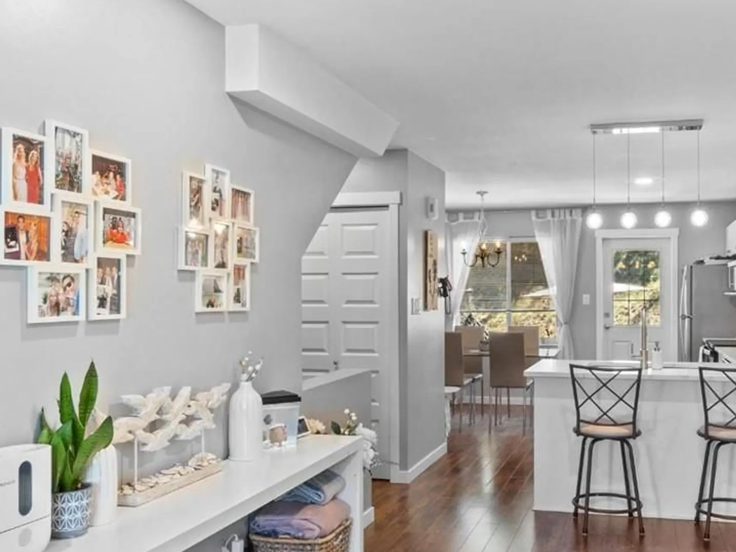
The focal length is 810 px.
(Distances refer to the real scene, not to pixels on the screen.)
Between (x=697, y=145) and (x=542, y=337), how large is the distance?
4817 millimetres

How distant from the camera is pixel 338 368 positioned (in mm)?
5993

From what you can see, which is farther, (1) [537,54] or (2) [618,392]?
(2) [618,392]

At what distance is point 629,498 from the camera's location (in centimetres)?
466

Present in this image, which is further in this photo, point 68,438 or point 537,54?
point 537,54

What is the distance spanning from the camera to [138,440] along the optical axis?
104 inches

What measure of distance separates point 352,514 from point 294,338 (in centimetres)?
88

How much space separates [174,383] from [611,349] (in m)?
7.45

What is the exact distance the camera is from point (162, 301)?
114 inches

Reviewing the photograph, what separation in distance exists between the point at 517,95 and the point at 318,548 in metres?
2.56

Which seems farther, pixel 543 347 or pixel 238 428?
pixel 543 347

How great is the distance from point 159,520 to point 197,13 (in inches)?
71.5

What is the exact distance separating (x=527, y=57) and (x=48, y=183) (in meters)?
2.19

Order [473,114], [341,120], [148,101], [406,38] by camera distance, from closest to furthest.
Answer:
[148,101] < [406,38] < [341,120] < [473,114]

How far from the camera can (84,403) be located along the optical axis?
2343 millimetres

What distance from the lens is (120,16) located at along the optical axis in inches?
106

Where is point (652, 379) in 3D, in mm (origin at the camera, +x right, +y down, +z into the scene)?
(1758, 636, 4811)

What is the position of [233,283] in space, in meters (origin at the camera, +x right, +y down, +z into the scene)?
(-0.52, 0.03, 3.33)

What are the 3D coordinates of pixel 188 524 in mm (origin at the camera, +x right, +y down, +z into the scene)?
(-503, 711, 2375)

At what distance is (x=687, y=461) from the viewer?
4803 mm

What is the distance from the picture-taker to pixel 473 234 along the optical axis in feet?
33.7

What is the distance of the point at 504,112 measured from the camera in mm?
4775

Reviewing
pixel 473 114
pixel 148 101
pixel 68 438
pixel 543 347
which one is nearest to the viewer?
pixel 68 438
